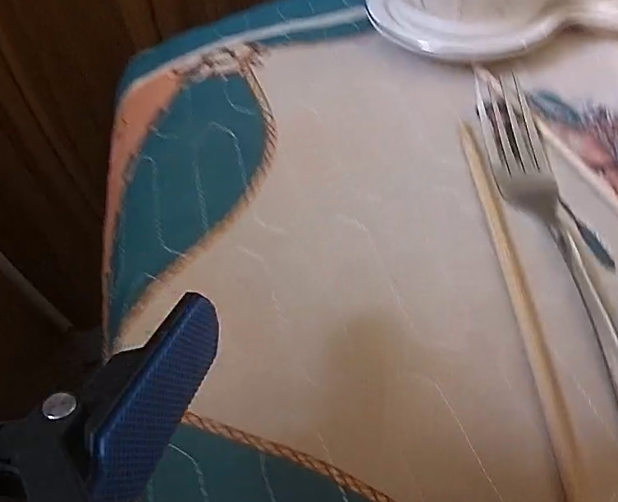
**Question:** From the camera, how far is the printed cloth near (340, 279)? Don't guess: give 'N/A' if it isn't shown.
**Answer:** ~0.17 metres

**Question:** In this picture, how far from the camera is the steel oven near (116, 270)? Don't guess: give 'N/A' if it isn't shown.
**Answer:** N/A

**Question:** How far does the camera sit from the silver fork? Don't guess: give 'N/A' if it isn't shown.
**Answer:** ~0.18 metres

